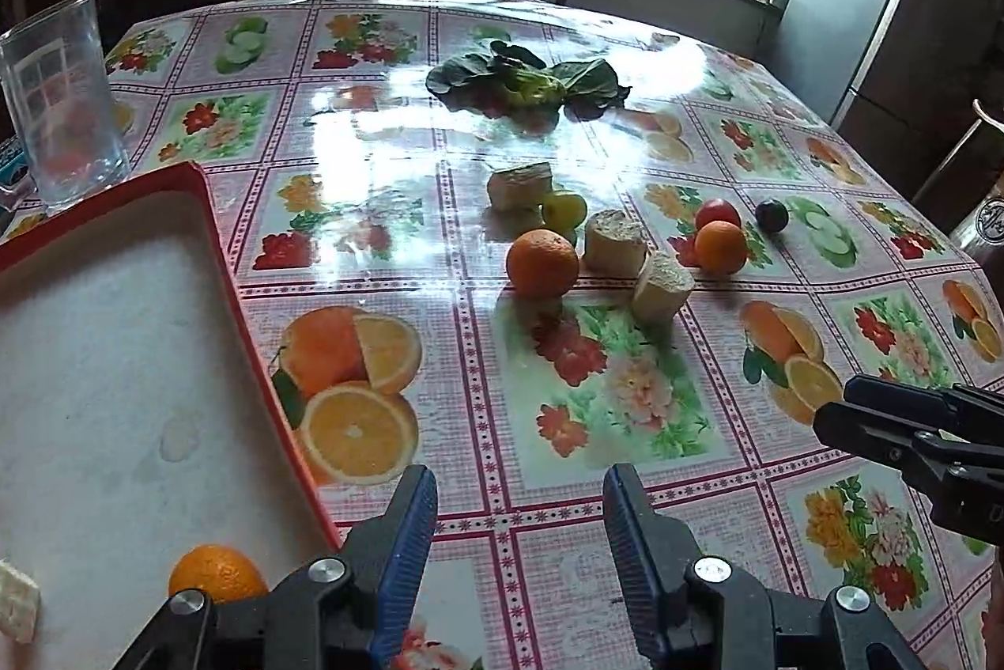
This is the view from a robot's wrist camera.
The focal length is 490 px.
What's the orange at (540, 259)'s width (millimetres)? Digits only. 35
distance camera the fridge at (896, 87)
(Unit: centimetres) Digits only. 98.4
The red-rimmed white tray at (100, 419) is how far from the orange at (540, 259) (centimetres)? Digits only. 22.3
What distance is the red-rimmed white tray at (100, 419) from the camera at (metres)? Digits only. 0.157
